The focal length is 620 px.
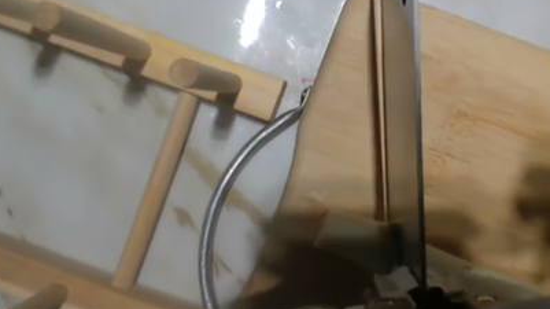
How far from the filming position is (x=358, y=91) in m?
0.273

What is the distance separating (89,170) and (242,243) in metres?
0.080

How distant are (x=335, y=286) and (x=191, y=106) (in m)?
0.105

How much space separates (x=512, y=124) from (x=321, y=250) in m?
0.101

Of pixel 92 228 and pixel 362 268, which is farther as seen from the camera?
pixel 92 228

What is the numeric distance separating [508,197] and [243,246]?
0.124 m

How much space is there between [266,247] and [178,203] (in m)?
0.049

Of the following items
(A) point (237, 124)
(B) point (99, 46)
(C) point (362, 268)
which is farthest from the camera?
(A) point (237, 124)

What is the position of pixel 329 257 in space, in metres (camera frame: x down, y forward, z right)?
(0.046, 0.278, 0.025)

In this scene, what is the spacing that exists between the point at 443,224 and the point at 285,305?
80 millimetres

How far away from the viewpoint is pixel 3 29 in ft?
0.983

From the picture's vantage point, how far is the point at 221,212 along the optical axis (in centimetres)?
29.7

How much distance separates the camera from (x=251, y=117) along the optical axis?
29.4 centimetres

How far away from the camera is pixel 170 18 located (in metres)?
0.295

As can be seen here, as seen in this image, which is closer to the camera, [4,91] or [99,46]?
[99,46]

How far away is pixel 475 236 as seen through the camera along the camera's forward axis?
0.899 ft

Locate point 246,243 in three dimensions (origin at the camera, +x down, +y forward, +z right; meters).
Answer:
(0.043, 0.297, -0.014)

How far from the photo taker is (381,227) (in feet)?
0.875

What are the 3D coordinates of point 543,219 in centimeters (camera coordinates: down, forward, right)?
(2.9, 27.1, 11.9)

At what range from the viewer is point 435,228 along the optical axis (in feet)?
0.902

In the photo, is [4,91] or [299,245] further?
[4,91]

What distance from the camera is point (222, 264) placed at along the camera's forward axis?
299 millimetres

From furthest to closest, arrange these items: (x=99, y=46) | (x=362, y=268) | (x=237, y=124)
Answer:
(x=237, y=124) > (x=362, y=268) > (x=99, y=46)
